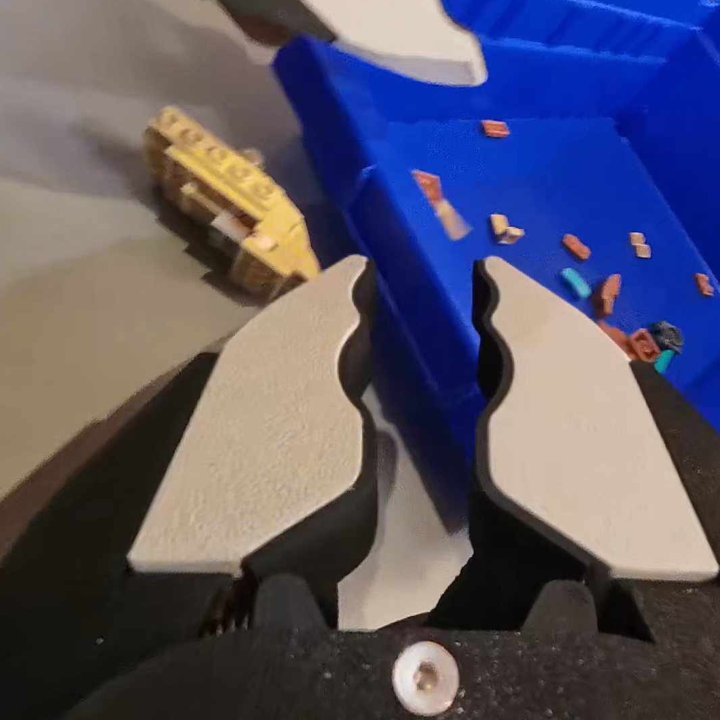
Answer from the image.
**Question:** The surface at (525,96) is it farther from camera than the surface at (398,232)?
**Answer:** yes

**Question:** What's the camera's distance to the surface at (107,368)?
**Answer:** 0.165 m

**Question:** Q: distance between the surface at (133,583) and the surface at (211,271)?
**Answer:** 0.135 m

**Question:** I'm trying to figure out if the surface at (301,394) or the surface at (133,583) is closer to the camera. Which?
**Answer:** the surface at (133,583)

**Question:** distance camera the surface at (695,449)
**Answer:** 0.075 m

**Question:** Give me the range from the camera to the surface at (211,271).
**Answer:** 0.188 m

